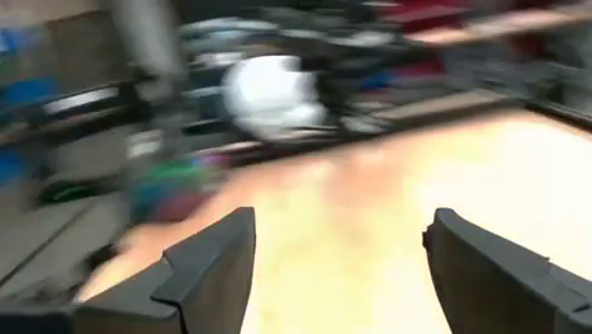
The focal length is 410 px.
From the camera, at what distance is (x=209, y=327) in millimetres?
70

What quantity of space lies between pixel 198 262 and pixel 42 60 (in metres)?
4.802

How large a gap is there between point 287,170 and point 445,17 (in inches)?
131.30

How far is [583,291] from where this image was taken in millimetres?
63

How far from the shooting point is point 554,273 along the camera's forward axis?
0.070 metres

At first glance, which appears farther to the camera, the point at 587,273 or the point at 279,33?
the point at 279,33

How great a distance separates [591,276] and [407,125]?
506 millimetres

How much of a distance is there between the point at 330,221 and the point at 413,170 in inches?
7.38

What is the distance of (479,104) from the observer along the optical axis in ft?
2.692

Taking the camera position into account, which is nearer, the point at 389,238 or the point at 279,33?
the point at 389,238

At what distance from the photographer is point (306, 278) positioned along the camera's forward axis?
16.96 inches

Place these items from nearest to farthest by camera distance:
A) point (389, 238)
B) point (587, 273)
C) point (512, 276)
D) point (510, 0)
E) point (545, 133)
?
point (512, 276) → point (587, 273) → point (389, 238) → point (545, 133) → point (510, 0)

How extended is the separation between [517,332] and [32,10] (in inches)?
207.05

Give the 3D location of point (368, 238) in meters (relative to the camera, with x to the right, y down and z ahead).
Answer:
(0.084, 0.082, 0.481)

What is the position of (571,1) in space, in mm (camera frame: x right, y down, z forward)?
(2118, -1269, 3035)

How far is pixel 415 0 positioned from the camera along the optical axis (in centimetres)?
359.9

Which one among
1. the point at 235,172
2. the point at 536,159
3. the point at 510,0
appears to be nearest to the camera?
the point at 536,159

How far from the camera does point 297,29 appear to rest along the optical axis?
2.012 feet

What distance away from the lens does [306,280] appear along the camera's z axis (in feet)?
1.406

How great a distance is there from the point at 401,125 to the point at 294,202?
322 millimetres

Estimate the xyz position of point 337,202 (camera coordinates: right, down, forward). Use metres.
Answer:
(0.060, 0.050, 0.588)

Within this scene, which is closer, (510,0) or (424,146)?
(424,146)

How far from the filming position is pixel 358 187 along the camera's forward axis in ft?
2.060
